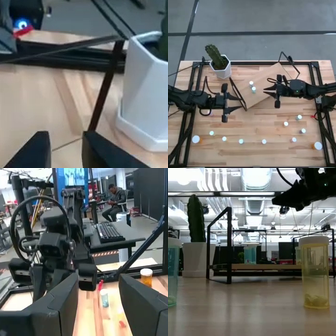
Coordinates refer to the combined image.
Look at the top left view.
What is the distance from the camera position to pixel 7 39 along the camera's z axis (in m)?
0.596

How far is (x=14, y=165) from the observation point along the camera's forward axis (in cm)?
7.5

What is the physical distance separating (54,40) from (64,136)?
30.9cm

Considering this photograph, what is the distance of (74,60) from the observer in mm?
635

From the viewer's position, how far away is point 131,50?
18.03 inches

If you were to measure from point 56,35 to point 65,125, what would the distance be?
12.60 inches

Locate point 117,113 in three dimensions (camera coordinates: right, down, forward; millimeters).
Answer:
(50, 46, 499)

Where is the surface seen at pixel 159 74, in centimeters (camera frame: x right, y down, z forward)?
(9.4, -1.1, 41.3)

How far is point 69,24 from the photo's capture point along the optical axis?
3235 millimetres

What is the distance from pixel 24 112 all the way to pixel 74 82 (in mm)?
146

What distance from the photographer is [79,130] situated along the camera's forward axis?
0.468 m

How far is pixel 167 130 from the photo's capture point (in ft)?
1.500

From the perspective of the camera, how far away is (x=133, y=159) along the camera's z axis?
0.278 feet

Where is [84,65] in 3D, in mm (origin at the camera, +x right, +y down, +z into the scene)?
(-1, -38, 637)

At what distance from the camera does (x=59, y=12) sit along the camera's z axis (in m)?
3.474
